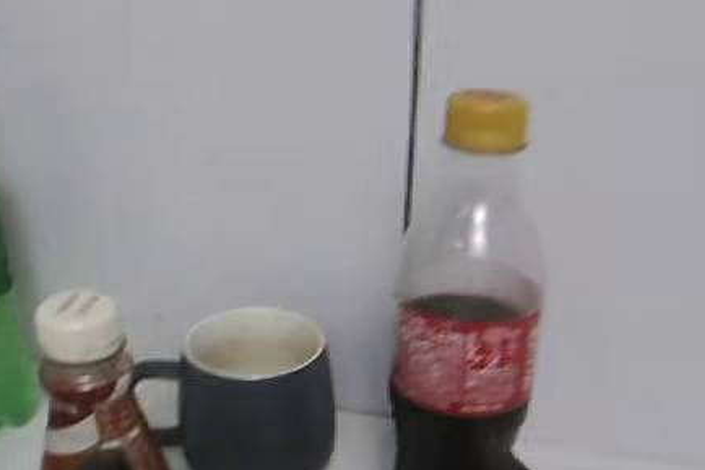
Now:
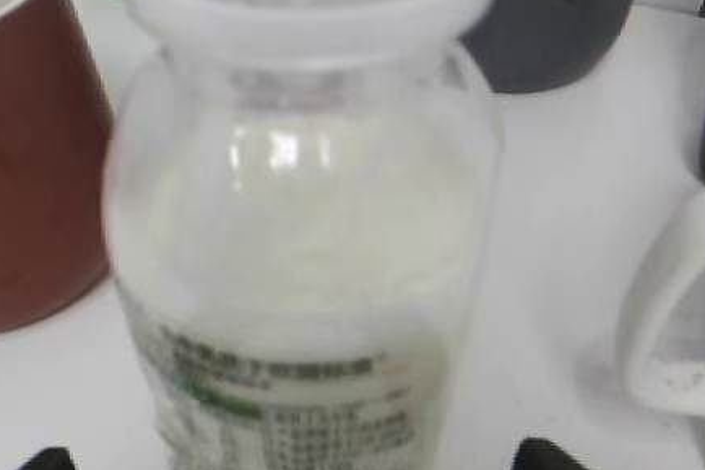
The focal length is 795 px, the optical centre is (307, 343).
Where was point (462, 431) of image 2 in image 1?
out of view
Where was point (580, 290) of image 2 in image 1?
out of view
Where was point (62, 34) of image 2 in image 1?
out of view
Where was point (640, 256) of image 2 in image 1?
out of view
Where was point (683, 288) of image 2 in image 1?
out of view
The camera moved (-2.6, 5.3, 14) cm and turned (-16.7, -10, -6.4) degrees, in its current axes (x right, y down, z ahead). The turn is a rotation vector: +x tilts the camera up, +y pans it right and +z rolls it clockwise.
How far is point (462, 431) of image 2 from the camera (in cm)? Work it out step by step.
Same point in image 1: out of view, so can't triangulate
Estimated depth: about 19.6 cm
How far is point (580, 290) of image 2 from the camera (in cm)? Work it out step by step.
Same point in image 1: out of view, so can't triangulate
Estimated depth: about 22.9 cm
